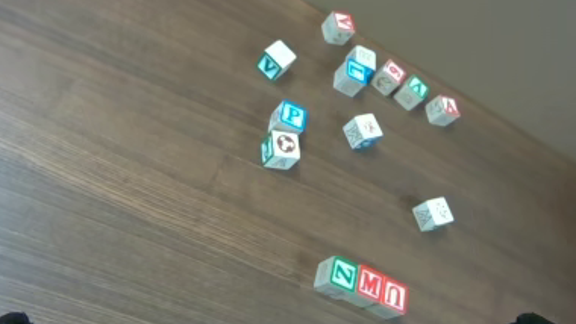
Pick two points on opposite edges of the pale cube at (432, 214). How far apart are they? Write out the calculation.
Real size: about 4.2 cm
Endpoints: (416, 221), (449, 207)
Size in pixels = sqrt((449 - 416)^2 + (221 - 207)^2) = 36 px
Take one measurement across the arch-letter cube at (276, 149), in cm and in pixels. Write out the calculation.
Real size: about 4.0 cm
Endpoints: (261, 149), (299, 149)
Size in pixels = 299 - 261 = 38 px
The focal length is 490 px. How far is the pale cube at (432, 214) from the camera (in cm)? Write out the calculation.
Depth = focal length * real size / size in pixels = 490 * 4.2 / 36 = 57.2 cm
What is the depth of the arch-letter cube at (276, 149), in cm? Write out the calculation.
Depth = focal length * real size / size in pixels = 490 * 4.0 / 38 = 51.6 cm
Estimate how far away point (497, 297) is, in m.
0.590
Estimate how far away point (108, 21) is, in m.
0.518
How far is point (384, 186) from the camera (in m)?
0.588
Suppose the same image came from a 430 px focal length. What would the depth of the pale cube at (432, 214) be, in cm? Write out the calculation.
Depth = focal length * real size / size in pixels = 430 * 4.2 / 36 = 50.2 cm
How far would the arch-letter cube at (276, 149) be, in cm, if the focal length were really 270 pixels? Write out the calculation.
Depth = focal length * real size / size in pixels = 270 * 4.0 / 38 = 28.4 cm
